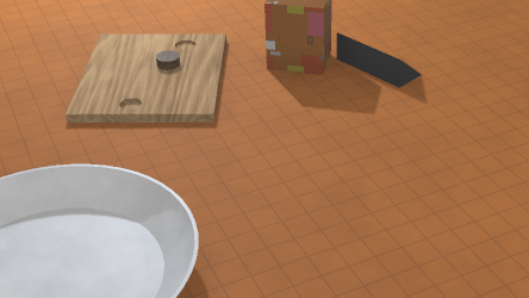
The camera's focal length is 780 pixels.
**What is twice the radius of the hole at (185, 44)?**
29 millimeters

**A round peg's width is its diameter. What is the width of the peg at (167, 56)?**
31 millimeters

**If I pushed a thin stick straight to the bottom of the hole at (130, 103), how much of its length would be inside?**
6 millimeters

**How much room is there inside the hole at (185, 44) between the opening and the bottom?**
4 millimeters

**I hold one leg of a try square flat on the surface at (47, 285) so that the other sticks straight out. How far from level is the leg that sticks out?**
90 degrees

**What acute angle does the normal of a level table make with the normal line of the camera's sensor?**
55 degrees

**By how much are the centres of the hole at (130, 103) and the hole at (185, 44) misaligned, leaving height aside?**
161 millimeters

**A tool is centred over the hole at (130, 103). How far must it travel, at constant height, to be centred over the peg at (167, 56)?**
104 millimeters

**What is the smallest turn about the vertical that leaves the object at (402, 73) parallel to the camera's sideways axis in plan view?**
47 degrees

